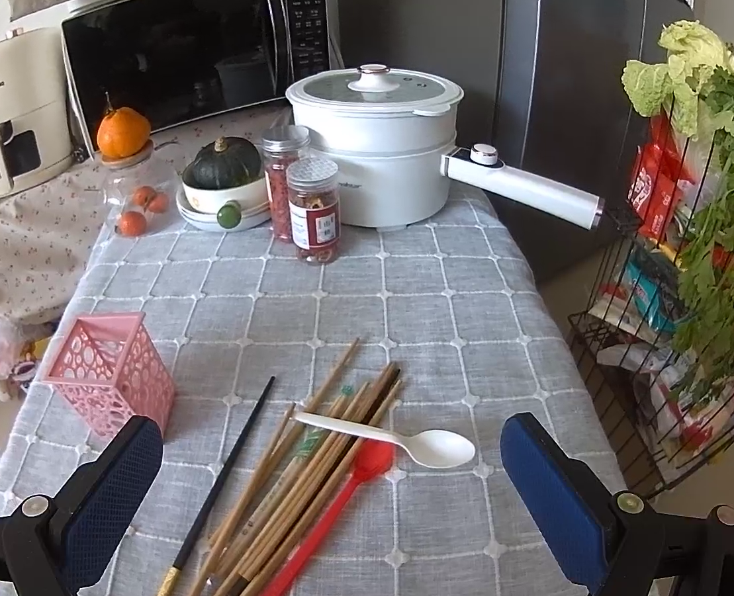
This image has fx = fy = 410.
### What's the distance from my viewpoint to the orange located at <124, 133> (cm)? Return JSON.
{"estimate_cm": 44.6}

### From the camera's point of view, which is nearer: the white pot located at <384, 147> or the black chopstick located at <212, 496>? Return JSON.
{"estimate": "black chopstick"}

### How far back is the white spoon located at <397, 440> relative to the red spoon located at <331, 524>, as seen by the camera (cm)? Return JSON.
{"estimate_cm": 4.6}

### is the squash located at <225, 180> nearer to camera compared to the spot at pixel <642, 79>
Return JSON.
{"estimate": false}

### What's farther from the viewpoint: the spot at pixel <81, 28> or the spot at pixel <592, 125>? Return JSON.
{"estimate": "spot at pixel <592, 125>"}

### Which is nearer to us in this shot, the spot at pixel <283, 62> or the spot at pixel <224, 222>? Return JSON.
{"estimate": "spot at pixel <224, 222>"}

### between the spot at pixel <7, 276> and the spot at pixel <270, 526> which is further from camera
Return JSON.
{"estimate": "spot at pixel <7, 276>"}

